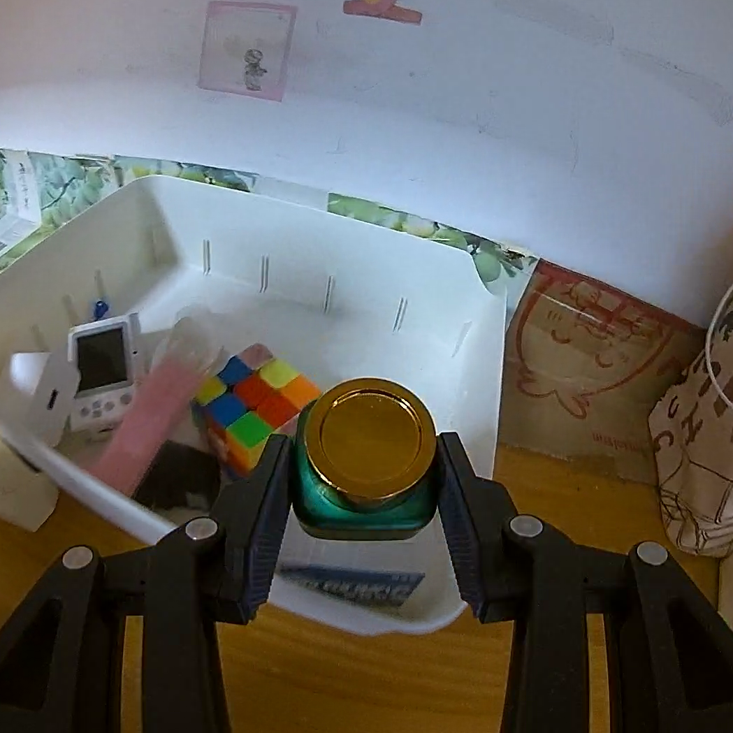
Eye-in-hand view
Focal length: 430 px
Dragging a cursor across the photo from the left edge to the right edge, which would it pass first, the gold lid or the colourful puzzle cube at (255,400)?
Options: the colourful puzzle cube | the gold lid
the colourful puzzle cube
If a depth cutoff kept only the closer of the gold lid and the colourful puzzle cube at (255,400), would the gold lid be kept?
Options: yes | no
yes
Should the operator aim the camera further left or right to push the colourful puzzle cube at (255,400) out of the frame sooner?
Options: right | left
right
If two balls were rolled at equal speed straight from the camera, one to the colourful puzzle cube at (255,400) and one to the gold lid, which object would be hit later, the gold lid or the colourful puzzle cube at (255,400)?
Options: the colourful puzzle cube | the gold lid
the colourful puzzle cube
